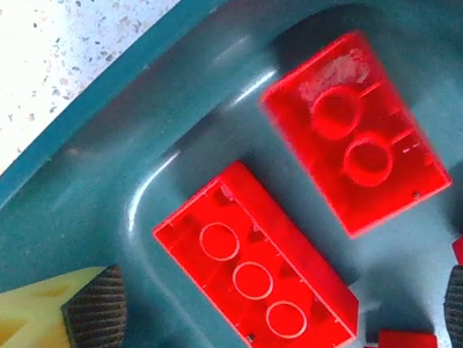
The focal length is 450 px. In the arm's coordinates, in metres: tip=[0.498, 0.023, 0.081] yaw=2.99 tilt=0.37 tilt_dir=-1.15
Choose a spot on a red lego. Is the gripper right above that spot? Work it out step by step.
Red lego: at (234, 241)
Spot straight below the gripper: (322, 197)
Offset right in the picture ≈ -0.024 m
Offset up in the picture ≈ -0.008 m
Picture right, in the arm's axes = (cos(yaw), sin(yaw)) = (cos(2.99), sin(2.99)) = (-0.989, 0.151)
Picture up, in the arm's axes = (-sin(yaw), cos(yaw)) = (-0.151, -0.989)
Move = offset right × picture right + offset up × picture up = -0.024 × (-0.989, 0.151) + (-0.008) × (-0.151, -0.989) = (0.025, 0.004) m
Target = tip + move = (0.498, 0.023) + (0.025, 0.004) = (0.523, 0.027) m
Distance to move = √(0.025² + 0.004²) = 0.025 m
Lined up (within 0.02 m)? 0.025 ≥ 0.02, so no
